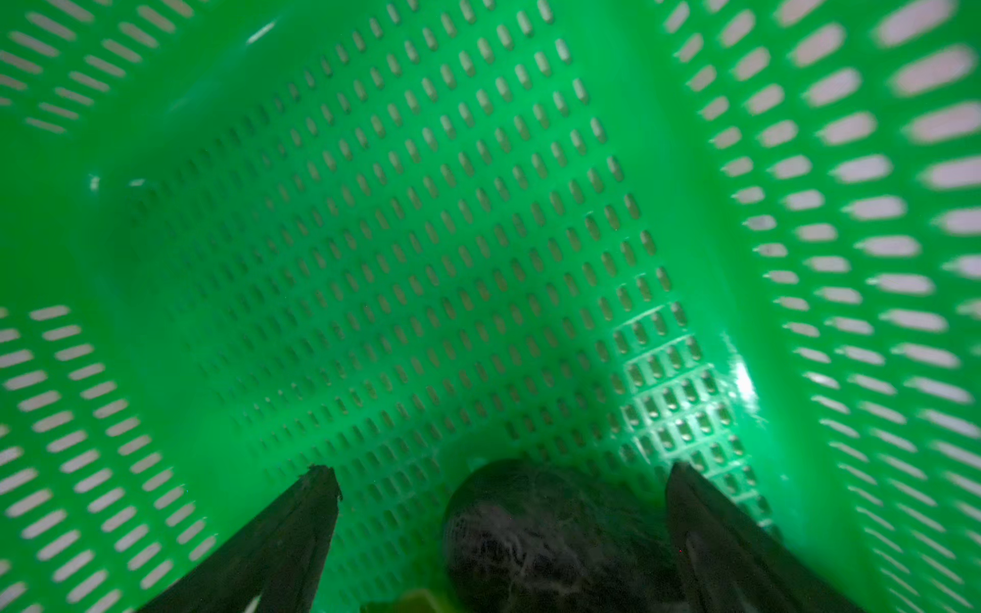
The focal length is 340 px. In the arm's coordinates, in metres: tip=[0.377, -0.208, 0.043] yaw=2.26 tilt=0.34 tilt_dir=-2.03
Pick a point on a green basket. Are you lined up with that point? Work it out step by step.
Green basket: at (425, 238)
Where the gripper would land: (503, 431)
Gap right in the image ≈ -0.026 m
Gap up in the image ≈ 0.063 m
Image right, in the arm's axes = (cos(yaw), sin(yaw)) = (cos(2.26), sin(2.26)) = (-0.636, 0.772)
Image up, in the arm's axes = (-sin(yaw), cos(yaw)) = (-0.772, -0.636)
Move = gap right · image right + gap up · image up = -0.026 · (-0.636, 0.772) + 0.063 · (-0.772, -0.636) = (-0.032, -0.060) m
Target = tip + move = (0.377, -0.208) + (-0.032, -0.060) = (0.345, -0.268) m
Length of the move = √((-0.032)² + (-0.060)²) = 0.068 m
Lined up (within 0.02 m)? 0.068 ≥ 0.02, so no
